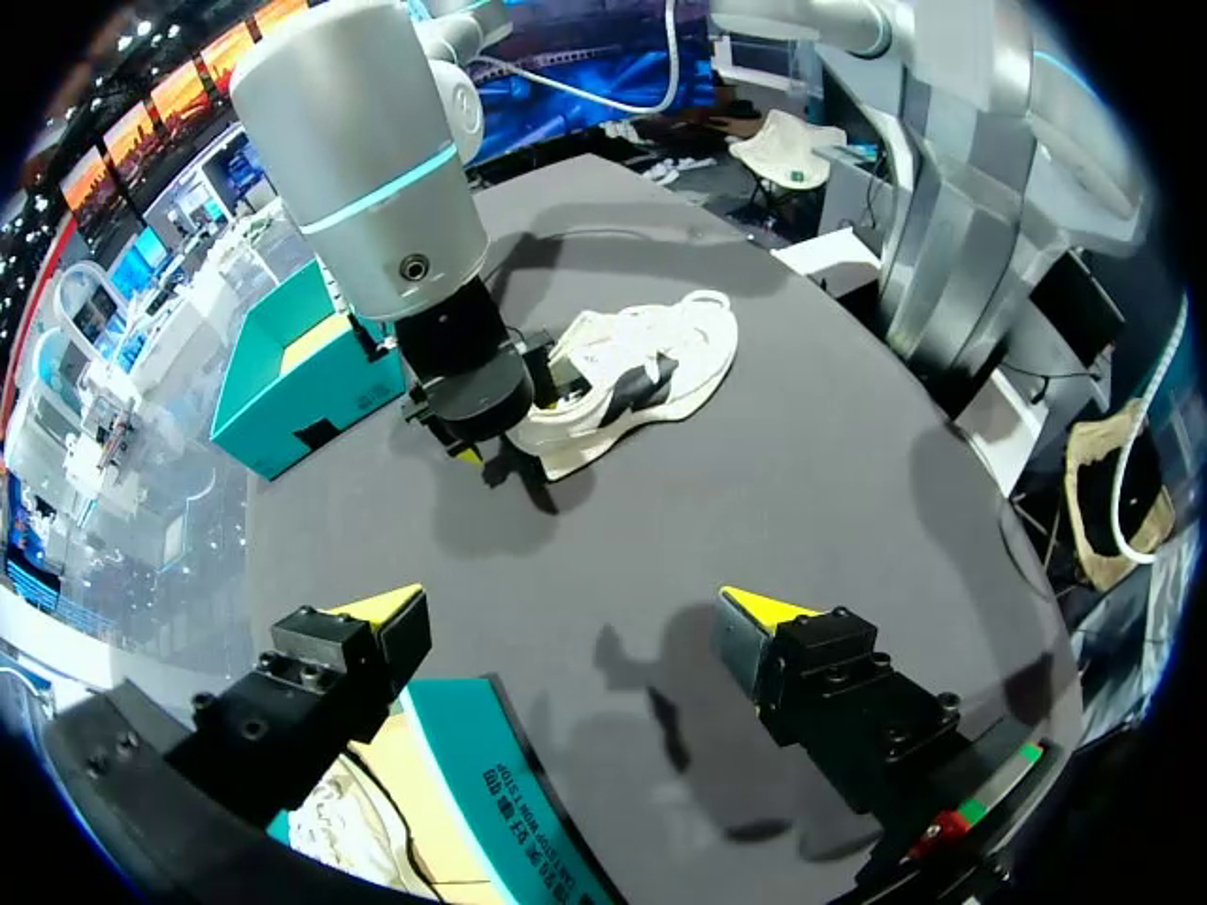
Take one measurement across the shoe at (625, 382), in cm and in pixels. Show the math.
Actual span ~ 12.6 cm
Opposite edges: (592, 312), (644, 422)
Span in pixels = sqrt((644 - 592)**2 + (422 - 312)**2) = 122 px
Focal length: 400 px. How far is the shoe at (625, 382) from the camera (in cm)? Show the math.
Distance from the camera = focal length * actual span / span in pixels = 400 * 12.6 / 122 = 41.3 cm
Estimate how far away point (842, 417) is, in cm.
39.3
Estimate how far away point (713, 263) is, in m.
0.553
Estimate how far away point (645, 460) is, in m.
0.411
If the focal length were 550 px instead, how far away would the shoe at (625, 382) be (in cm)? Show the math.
Distance from the camera = focal length * actual span / span in pixels = 550 * 12.6 / 122 = 56.8 cm
